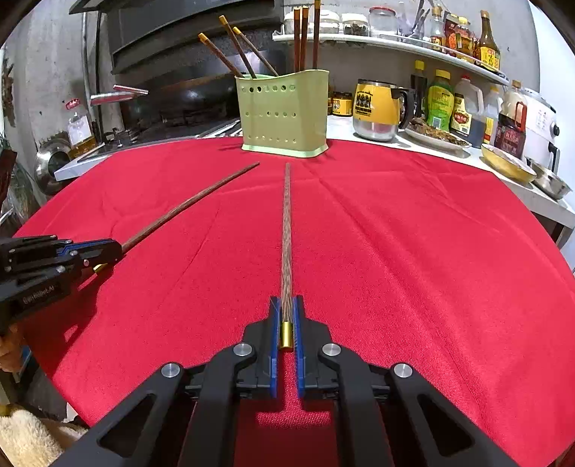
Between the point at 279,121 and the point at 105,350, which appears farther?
the point at 279,121

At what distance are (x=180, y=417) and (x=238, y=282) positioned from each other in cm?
10.6

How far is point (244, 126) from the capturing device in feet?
1.177

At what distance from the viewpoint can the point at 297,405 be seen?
0.284 ft

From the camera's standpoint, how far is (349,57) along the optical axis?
2.018ft

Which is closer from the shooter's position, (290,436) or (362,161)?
(290,436)

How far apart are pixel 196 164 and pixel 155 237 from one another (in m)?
0.189

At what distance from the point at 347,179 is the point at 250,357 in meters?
0.243

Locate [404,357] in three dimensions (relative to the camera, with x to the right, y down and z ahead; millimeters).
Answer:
(64, 67, 101)

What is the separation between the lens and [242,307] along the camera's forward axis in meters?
0.134

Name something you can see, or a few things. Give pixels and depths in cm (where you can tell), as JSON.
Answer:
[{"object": "red cloth", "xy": [414, 253], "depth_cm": 16.6}, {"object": "holder", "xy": [284, 110], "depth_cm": 30.6}, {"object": "fluffy cream towel", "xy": [22, 438]}, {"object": "yellow mug", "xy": [375, 110], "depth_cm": 39.5}]

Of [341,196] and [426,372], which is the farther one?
[341,196]

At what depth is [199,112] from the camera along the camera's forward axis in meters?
0.633

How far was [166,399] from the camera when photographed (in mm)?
45

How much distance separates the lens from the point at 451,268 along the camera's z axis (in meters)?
0.150

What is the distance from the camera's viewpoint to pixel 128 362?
9.7cm

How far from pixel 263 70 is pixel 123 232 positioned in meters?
0.800

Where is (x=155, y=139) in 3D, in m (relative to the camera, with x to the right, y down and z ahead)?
(-0.378, -0.279, 0.554)
